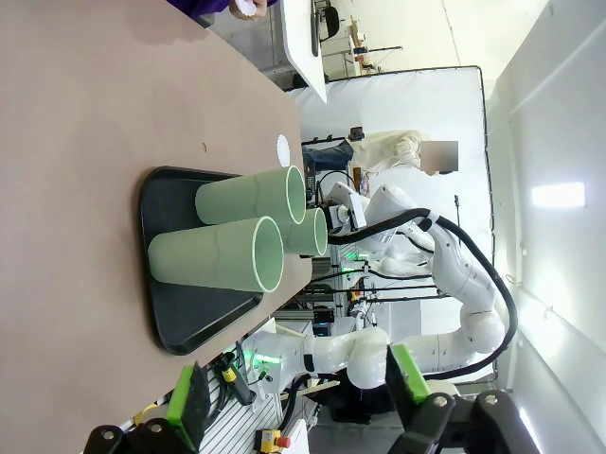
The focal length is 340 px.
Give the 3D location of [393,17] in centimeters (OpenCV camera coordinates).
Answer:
(112.8, -256.8, 339.9)

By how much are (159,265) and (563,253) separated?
3.290 meters

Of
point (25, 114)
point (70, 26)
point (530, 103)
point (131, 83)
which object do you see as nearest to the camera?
point (25, 114)

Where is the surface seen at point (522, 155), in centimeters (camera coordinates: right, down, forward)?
(243.9, -85.7, 312.3)

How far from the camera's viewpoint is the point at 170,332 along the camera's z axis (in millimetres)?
453

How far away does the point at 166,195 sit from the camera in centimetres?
45.4

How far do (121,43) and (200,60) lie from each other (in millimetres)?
215

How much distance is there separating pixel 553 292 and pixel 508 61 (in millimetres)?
2582

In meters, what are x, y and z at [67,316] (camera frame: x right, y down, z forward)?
(-0.229, 0.082, 0.282)

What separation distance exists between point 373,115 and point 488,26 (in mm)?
1941

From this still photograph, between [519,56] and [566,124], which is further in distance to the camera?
[519,56]

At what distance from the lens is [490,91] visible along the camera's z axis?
326.4 cm

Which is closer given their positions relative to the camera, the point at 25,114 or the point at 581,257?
the point at 25,114

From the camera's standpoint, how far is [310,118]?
330.1 cm

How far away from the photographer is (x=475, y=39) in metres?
3.145

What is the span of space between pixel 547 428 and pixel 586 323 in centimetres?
121.8

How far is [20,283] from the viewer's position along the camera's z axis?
231mm

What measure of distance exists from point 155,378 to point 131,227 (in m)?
0.203

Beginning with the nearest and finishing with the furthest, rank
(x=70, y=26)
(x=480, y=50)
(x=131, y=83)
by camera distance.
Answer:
(x=70, y=26), (x=131, y=83), (x=480, y=50)

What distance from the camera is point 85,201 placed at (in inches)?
12.44

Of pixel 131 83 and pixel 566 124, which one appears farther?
pixel 566 124

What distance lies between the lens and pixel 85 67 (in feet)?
0.979

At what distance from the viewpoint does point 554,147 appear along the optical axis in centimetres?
247.7
